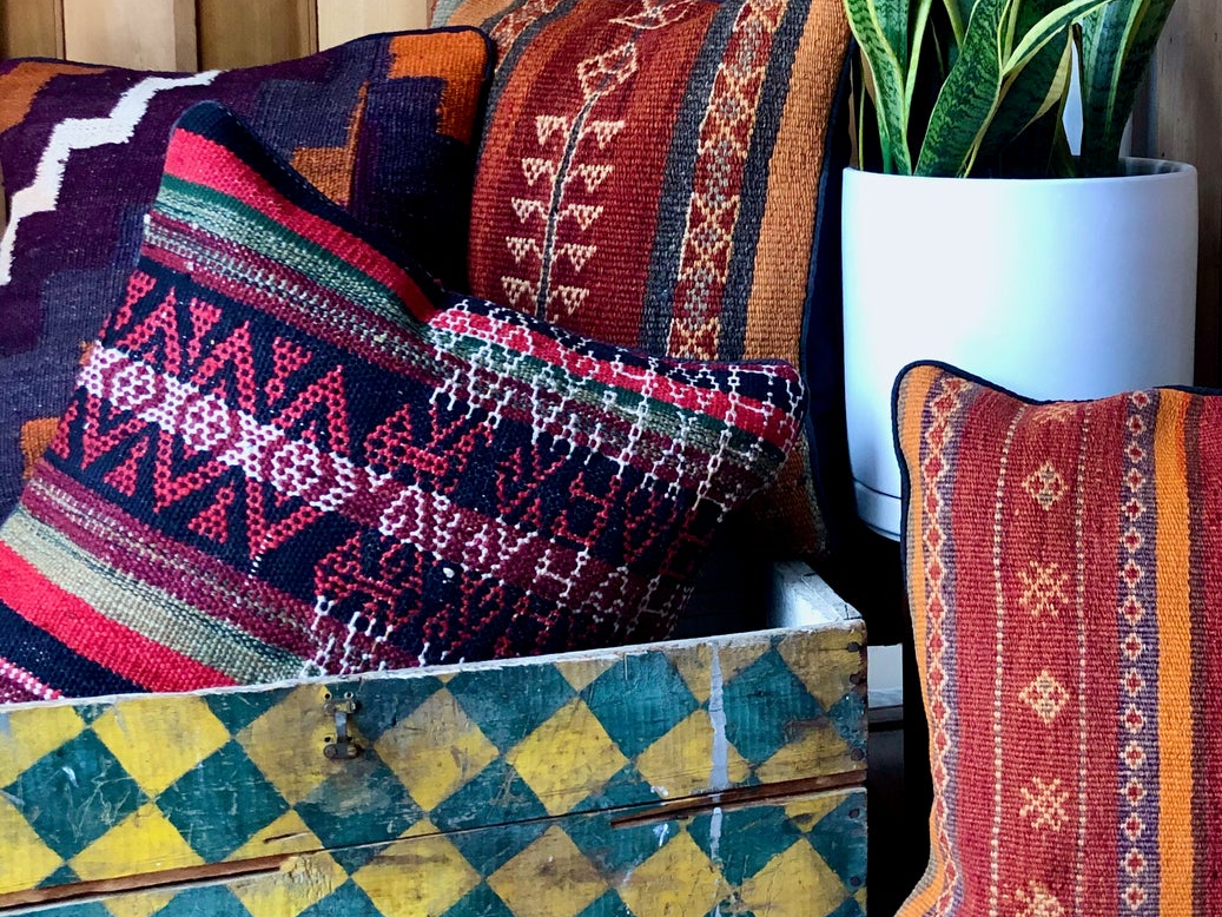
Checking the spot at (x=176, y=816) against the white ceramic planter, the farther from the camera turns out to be the white ceramic planter.
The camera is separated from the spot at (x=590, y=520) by 5.3 feet.
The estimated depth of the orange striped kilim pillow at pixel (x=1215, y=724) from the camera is 5.1 feet.
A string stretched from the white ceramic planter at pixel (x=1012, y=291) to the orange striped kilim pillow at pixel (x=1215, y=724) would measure 1.2 feet.
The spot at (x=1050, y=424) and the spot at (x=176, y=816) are 2.0 feet apart.
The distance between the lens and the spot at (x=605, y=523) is 5.3 feet.
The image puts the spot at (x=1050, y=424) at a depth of 5.4 feet.
